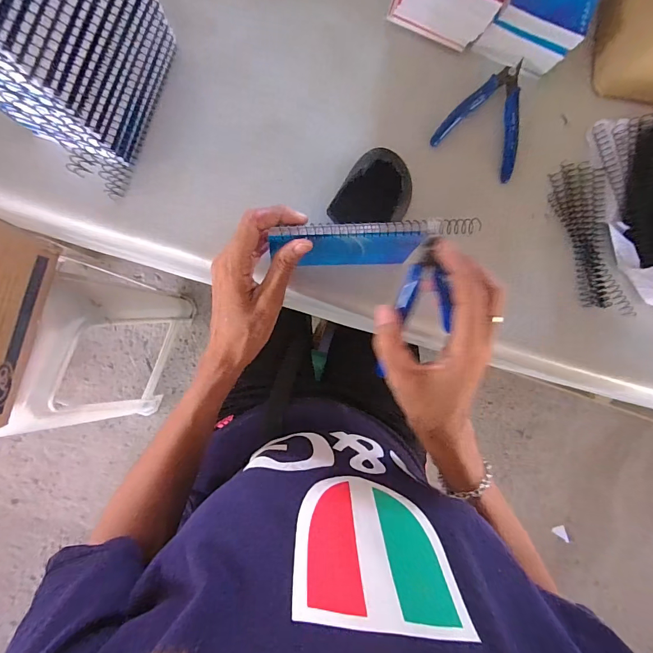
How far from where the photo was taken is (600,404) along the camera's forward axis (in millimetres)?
1153

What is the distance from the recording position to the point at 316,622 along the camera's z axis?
0.184 metres

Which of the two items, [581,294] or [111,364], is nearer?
[581,294]

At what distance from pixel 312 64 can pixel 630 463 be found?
1.382 m

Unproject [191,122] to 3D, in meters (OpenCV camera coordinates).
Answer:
(-0.132, -0.198, 0.371)

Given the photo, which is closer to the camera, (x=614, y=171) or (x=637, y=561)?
(x=614, y=171)

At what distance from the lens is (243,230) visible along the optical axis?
11.05 inches

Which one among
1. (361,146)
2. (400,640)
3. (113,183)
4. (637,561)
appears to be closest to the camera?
(400,640)

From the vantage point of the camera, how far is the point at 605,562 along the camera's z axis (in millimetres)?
1146

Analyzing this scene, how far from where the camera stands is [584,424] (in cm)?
117.0

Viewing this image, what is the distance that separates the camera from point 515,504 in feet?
3.710

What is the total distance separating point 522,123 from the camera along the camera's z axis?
40.6 cm

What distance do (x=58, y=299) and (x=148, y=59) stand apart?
421 mm

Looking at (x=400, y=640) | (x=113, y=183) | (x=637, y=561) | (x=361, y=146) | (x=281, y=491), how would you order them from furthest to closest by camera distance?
(x=637, y=561) > (x=361, y=146) > (x=113, y=183) > (x=281, y=491) > (x=400, y=640)

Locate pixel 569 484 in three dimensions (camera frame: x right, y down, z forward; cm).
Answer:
(75.2, 49.0, 118.0)

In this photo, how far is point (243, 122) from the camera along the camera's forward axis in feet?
1.259

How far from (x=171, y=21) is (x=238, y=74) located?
0.253 feet

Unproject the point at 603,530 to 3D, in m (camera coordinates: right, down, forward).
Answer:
(0.843, 0.623, 1.160)

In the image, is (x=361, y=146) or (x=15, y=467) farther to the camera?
(x=15, y=467)

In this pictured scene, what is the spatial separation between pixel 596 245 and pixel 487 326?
0.751 feet

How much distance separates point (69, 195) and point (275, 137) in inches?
7.84

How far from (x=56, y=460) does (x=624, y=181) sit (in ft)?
4.352

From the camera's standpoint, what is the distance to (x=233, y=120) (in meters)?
0.382
